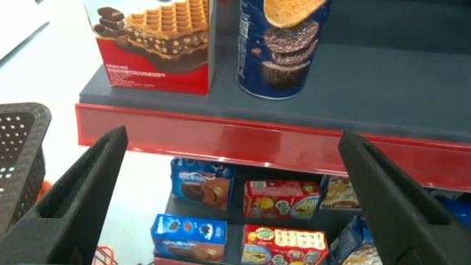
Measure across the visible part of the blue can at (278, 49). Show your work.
Physical size ≈ 6.0 cm
Endpoints: (239, 48), (315, 50)
Size in pixels = √((315 − 239)² + (50 − 48)²) = 76 px
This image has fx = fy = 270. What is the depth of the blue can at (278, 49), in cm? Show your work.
Depth = focal length × physical size ÷ size in pixels = 270 × 6.0 ÷ 76 = 21.3 cm
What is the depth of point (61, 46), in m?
1.860
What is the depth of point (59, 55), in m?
1.794
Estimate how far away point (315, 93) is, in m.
0.253
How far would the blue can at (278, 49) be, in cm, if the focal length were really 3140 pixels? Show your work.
Depth = focal length × physical size ÷ size in pixels = 3140 × 6.0 ÷ 76 = 247.9 cm
